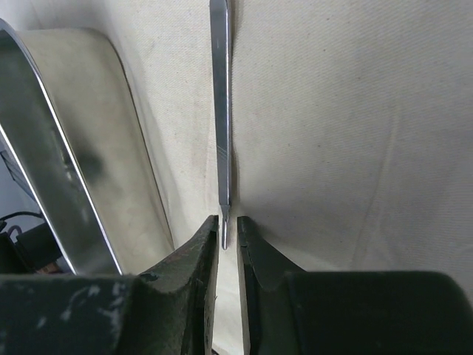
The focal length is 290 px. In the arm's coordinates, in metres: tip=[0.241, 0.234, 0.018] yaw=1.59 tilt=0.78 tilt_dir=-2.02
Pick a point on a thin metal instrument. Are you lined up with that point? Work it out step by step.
Thin metal instrument: pixel (220, 11)
Going straight down, the gripper lands at: (229, 219)
Gap right in the picture ~ -0.001 m
Gap up in the picture ~ 0.092 m
Picture right, in the arm's axes = (cos(yaw), sin(yaw)) = (cos(1.59), sin(1.59)) = (-0.019, 1.000)
Picture up, in the arm's axes = (-sin(yaw), cos(yaw)) = (-1.000, -0.019)
Move = gap right * picture right + gap up * picture up = -0.001 * (-0.019, 1.000) + 0.092 * (-1.000, -0.019) = (-0.092, -0.003) m
Target = tip + move = (0.241, 0.234) + (-0.092, -0.003) = (0.149, 0.231) m
Distance to move = sqrt((-0.092)**2 + (-0.003)**2) = 0.092 m
Lined up (within 0.02 m)? 0.092 >= 0.02, so no
